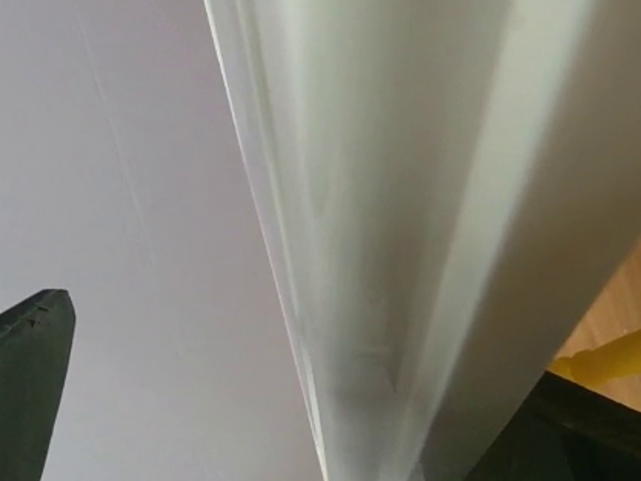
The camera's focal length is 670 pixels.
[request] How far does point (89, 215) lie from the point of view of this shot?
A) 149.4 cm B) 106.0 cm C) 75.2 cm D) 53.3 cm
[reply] D
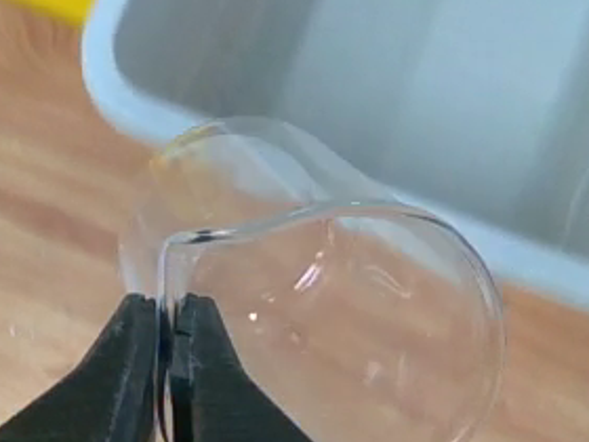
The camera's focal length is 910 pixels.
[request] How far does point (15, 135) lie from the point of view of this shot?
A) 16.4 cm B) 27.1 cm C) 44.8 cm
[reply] C
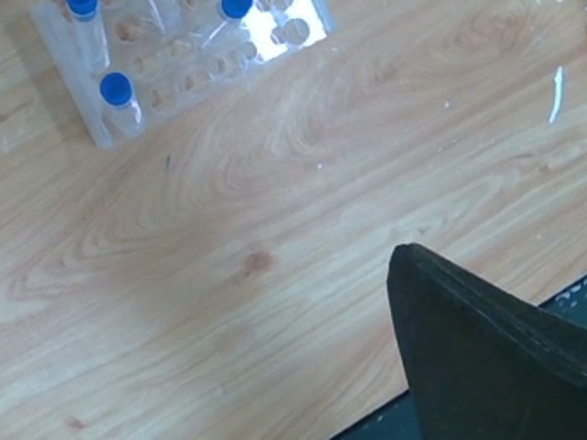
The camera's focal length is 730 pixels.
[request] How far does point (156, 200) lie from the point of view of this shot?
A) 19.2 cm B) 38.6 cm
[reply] B
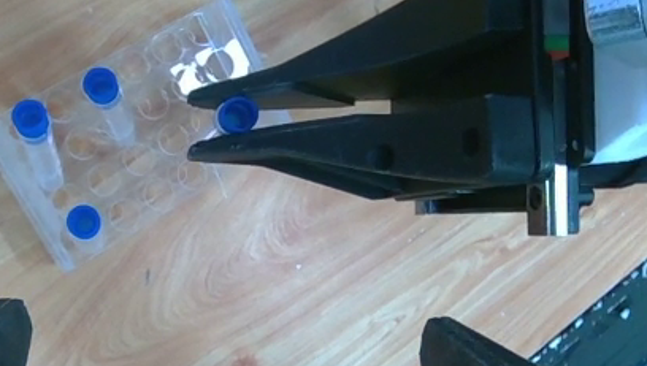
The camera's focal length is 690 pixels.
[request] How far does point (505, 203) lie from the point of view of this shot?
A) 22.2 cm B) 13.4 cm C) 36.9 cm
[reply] A
